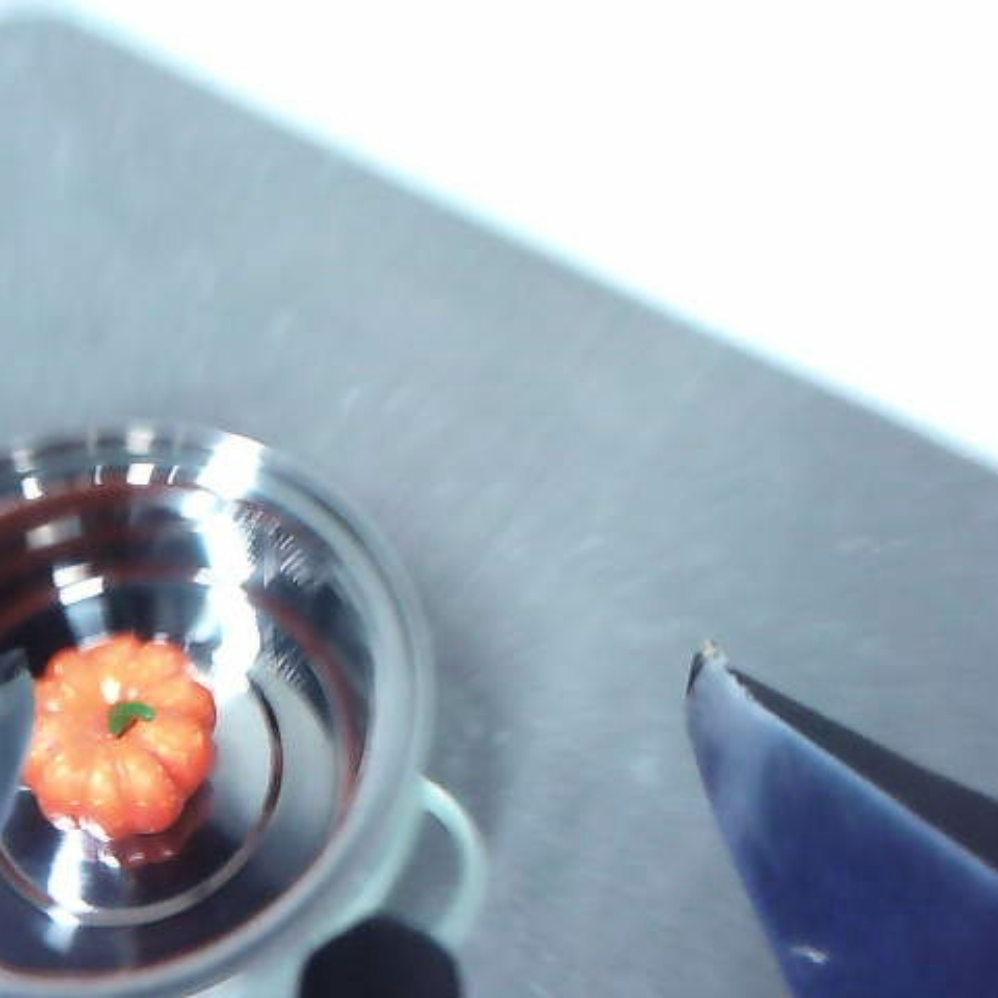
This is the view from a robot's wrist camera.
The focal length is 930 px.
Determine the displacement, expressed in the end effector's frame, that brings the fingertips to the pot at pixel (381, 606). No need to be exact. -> right by 0.01 m, down by 0.11 m, forward by 0.22 m
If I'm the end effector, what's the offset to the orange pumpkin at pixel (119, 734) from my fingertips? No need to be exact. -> left by 0.09 m, down by 0.14 m, forward by 0.19 m
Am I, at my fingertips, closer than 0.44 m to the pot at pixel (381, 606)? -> yes
